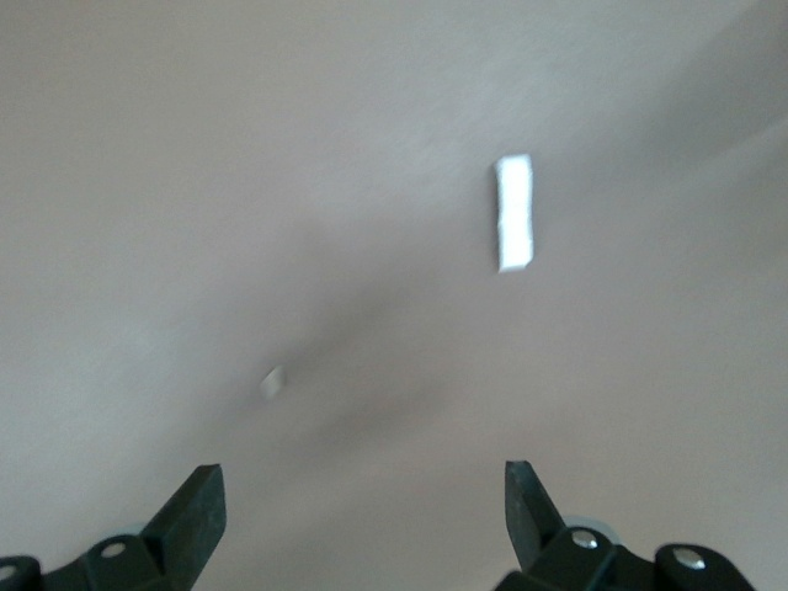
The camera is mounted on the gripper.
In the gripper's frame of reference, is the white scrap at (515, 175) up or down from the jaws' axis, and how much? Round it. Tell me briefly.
12 cm up.
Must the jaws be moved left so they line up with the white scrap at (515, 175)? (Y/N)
N
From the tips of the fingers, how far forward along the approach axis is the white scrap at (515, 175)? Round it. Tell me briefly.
Estimated 17 cm.
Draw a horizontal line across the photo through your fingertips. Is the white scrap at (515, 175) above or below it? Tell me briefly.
The white scrap at (515, 175) appears above the fingertips in the photo.
